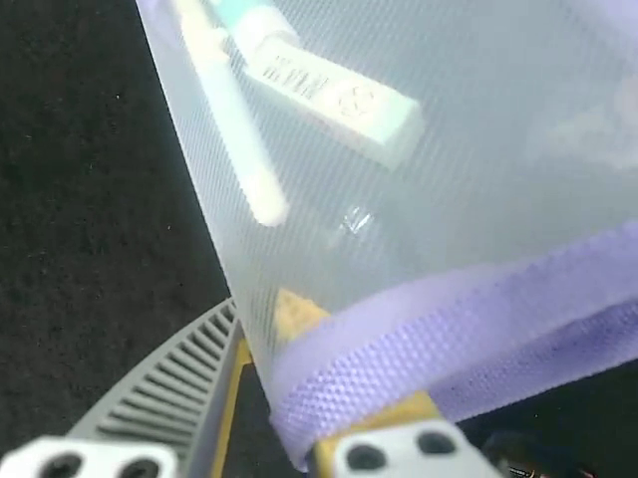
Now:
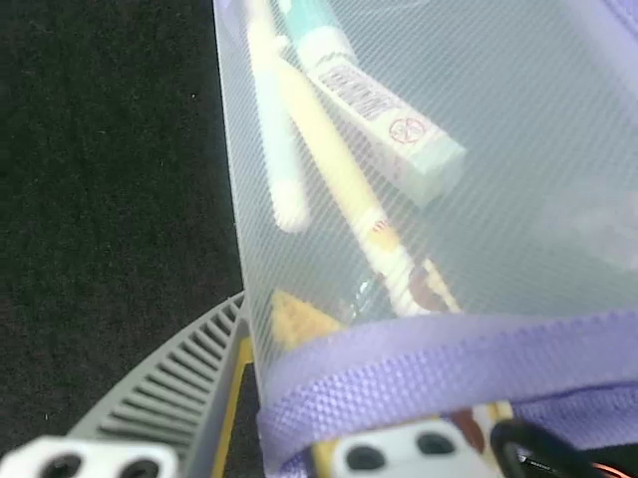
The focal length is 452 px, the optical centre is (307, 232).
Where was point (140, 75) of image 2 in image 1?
[62, 76]
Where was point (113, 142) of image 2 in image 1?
[39, 147]
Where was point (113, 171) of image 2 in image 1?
[41, 177]
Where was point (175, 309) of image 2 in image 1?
[115, 316]
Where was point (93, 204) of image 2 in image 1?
[23, 211]
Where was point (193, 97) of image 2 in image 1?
[118, 97]
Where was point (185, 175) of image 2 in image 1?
[116, 179]
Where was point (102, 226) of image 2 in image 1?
[34, 233]
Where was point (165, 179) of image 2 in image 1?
[96, 183]
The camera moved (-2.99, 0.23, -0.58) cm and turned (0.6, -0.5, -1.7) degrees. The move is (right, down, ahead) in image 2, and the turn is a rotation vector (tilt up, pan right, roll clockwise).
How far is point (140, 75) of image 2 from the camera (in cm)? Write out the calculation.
In image 1: (62, 76)
Lens distortion: small
With the camera's turn undone = (62, 76) rotated by (-0.6, 0.5, 1.7) degrees = (73, 75)
Disparity in x = 73 - 140 = -67 px
Pixels from centre = 73 - 307 = -234 px
Depth = (focal length × move right - pixels from centre × move ahead) / disparity = (452 × (-2.99) - (-234) × (-0.58)) / (-67) = (-1351.48 - 135.72) / (-67) = -1487.2 / (-67) = 22.2 cm
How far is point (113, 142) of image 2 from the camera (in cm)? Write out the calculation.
In image 1: (39, 147)
Lens distortion: small
With the camera's turn undone = (39, 147) rotated by (-0.6, 0.5, 1.7) degrees = (47, 145)
Disparity in x = 47 - 113 = -66 px
Pixels from centre = 47 - 307 = -260 px
Depth = (focal length × move right - pixels from centre × move ahead) / disparity = (452 × (-2.99) - (-260) × (-0.58)) / (-66) = (-1351.48 - 150.8) / (-66) = -1502.28 / (-66) = 22.8 cm
